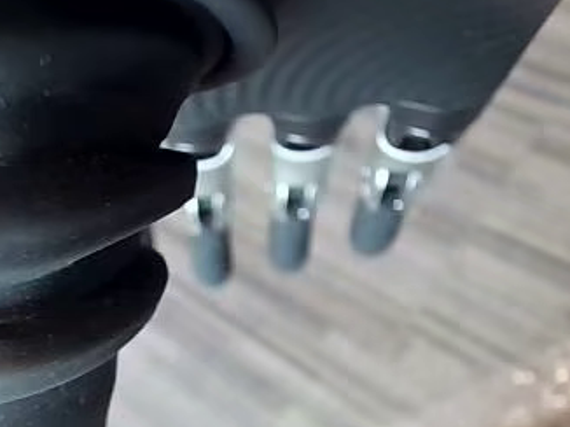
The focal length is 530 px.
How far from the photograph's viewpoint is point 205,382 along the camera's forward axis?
0.650 m

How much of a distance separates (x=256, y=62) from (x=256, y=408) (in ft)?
1.977

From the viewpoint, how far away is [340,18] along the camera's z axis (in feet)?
0.288

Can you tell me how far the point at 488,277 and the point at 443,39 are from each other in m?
0.528

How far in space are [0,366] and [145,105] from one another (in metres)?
0.038

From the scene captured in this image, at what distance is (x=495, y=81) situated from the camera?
0.111 meters

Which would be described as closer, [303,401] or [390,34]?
[390,34]

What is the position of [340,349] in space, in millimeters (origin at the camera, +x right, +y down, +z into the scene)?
(64, 158, 611)

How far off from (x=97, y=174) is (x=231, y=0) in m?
0.026

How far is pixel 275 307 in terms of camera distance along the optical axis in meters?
0.646

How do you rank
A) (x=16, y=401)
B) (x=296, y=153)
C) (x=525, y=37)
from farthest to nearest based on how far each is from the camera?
(x=296, y=153) > (x=525, y=37) > (x=16, y=401)

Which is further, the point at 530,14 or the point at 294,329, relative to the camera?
the point at 294,329

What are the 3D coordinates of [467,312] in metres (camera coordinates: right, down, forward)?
(0.192, 0.107, 0.581)

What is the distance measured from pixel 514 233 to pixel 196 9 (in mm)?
570

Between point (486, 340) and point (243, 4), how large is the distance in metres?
0.568

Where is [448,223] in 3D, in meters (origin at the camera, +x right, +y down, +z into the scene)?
(0.174, 0.014, 0.602)

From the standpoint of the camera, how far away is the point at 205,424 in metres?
0.637

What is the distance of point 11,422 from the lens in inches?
2.94

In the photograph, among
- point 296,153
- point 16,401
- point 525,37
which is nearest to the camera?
point 16,401

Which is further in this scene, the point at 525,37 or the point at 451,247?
the point at 451,247

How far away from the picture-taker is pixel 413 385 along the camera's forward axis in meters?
0.578

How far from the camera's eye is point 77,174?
0.198ft

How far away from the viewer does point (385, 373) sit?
1.934 feet
